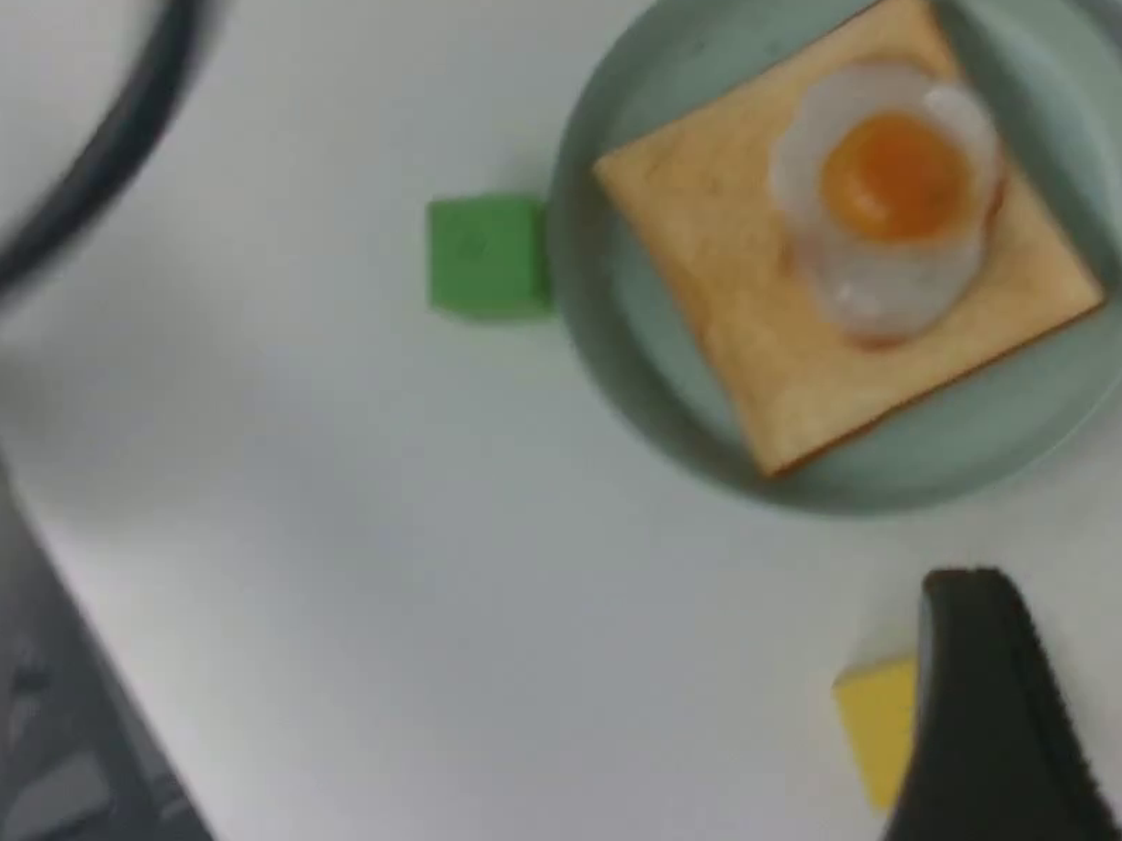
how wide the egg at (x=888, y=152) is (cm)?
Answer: 6.7cm
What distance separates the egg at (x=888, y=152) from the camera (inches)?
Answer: 14.7in
